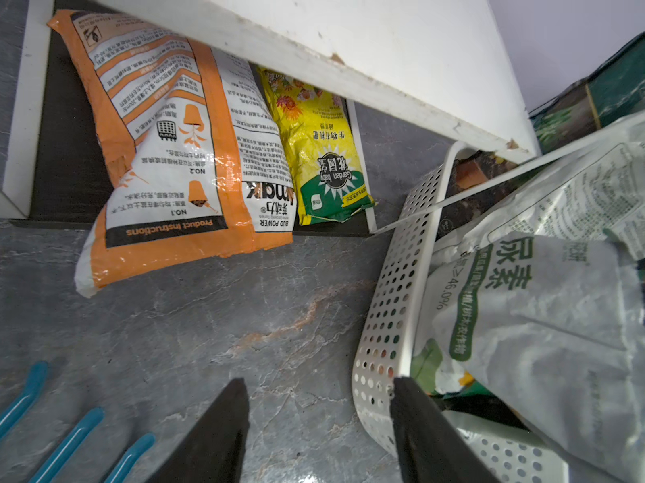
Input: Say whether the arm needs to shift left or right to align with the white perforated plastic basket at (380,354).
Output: Right
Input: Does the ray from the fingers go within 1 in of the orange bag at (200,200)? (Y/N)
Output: N
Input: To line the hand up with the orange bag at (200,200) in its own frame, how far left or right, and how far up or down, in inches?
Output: 2.7 in left / 1.4 in up
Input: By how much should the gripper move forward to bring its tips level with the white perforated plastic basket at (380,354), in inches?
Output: Around 3.8 in
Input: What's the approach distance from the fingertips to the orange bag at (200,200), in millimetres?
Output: Around 91 mm
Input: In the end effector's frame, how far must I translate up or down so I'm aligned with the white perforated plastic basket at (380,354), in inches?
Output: 3.6 in down
